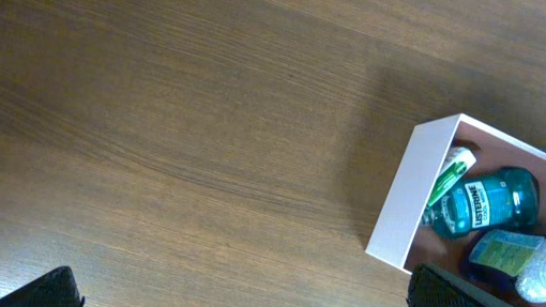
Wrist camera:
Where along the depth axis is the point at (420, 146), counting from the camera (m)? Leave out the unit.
0.463
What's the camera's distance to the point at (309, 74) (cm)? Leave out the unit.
48.9
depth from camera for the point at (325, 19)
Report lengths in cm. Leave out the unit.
50.0
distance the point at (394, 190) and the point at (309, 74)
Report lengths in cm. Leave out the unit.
19.5
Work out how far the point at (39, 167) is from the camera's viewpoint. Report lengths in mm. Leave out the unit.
425
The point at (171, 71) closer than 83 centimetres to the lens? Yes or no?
yes
